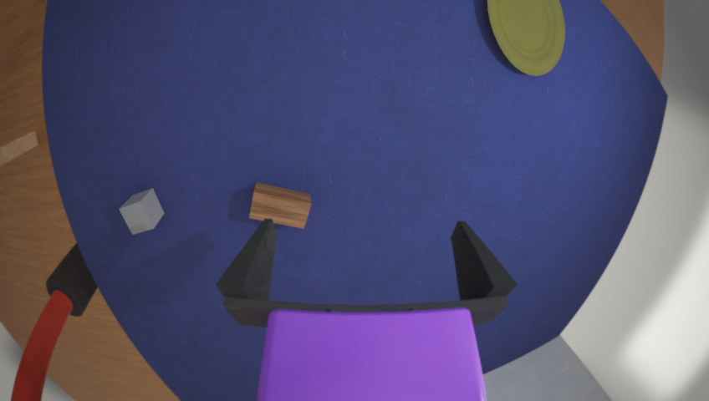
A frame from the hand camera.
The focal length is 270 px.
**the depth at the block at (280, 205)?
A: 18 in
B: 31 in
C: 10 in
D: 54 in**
C: 10 in

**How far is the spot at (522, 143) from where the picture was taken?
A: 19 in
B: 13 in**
B: 13 in

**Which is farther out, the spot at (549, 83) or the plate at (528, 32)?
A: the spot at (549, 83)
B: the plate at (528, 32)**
A: the spot at (549, 83)

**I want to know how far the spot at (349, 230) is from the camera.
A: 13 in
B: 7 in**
A: 13 in

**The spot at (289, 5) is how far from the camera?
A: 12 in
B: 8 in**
B: 8 in

